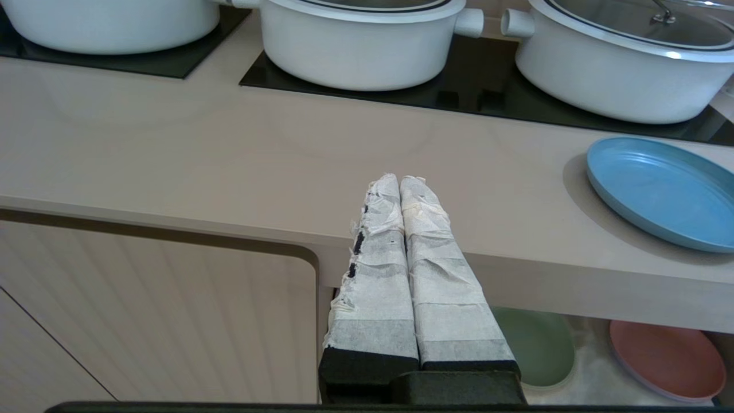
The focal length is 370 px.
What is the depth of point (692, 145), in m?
0.549
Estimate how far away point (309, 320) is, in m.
0.452
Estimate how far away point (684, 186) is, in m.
0.468
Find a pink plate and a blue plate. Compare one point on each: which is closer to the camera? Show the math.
Pink plate: pixel (668, 356), depth ≈ 74.9 cm
Blue plate: pixel (666, 188), depth ≈ 46.1 cm
Depths: 46.1 < 74.9
Closer to the camera: blue plate
